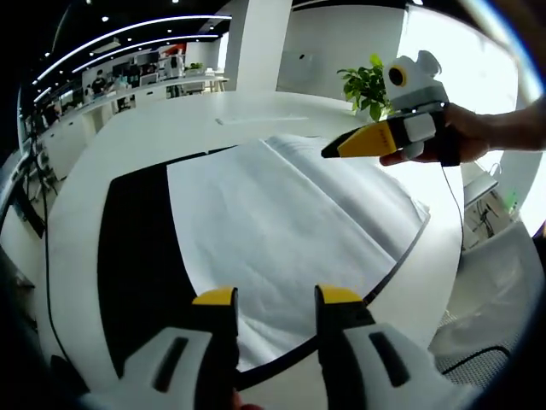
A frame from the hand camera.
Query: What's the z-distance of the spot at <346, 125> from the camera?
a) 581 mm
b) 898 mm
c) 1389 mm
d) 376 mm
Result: a)
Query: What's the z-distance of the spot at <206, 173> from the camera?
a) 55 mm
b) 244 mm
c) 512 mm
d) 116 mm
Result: b)
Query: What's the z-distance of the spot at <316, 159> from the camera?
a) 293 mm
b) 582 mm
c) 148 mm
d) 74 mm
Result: a)
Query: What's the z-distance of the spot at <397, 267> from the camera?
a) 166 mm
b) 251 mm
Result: a)
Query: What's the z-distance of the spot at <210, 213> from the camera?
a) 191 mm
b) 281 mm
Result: a)
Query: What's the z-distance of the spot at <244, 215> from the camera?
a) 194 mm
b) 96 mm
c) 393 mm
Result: a)
